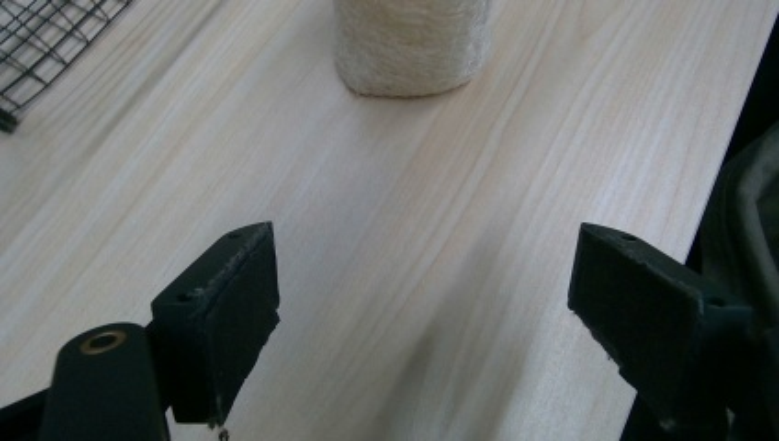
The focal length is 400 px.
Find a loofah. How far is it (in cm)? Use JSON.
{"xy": [412, 43], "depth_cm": 12.8}
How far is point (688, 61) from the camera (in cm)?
16.6
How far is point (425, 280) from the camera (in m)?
0.143
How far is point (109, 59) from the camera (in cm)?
17.4
